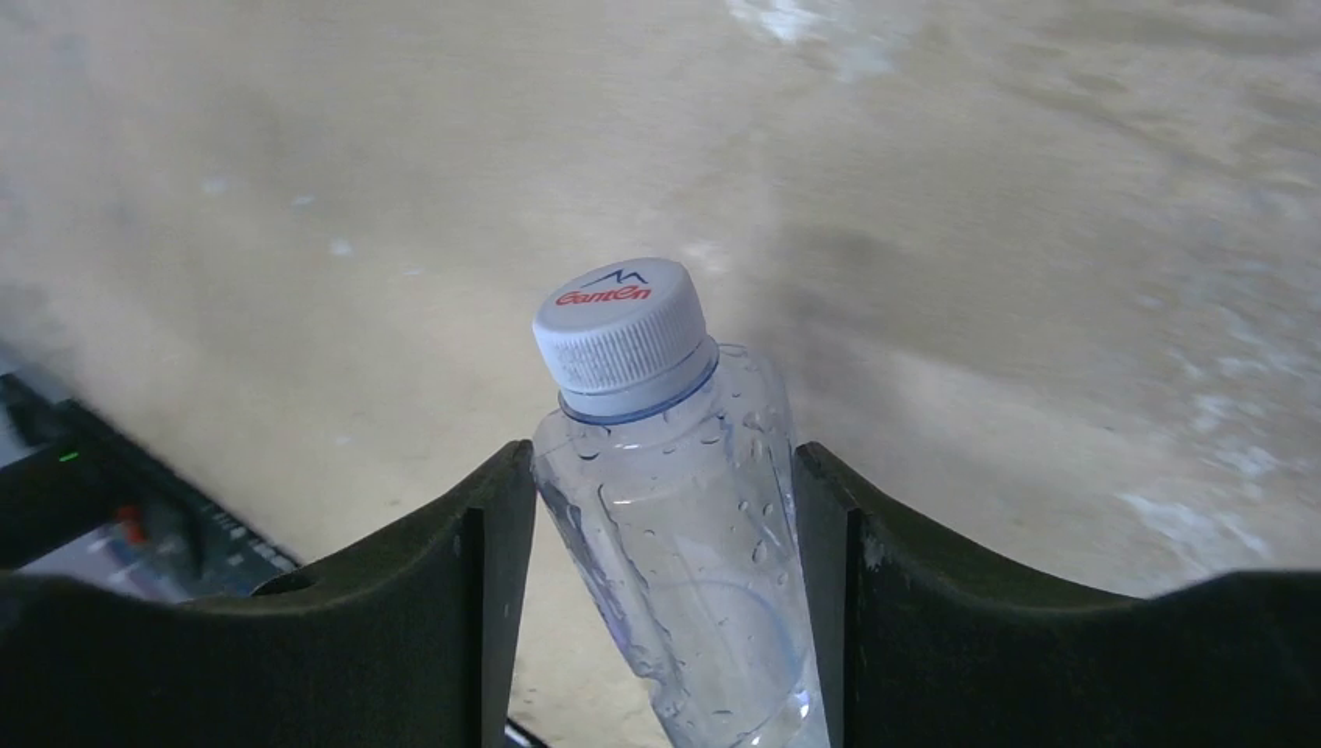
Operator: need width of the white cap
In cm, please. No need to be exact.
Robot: 3 cm.
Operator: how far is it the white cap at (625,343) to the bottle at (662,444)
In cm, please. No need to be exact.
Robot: 2 cm.
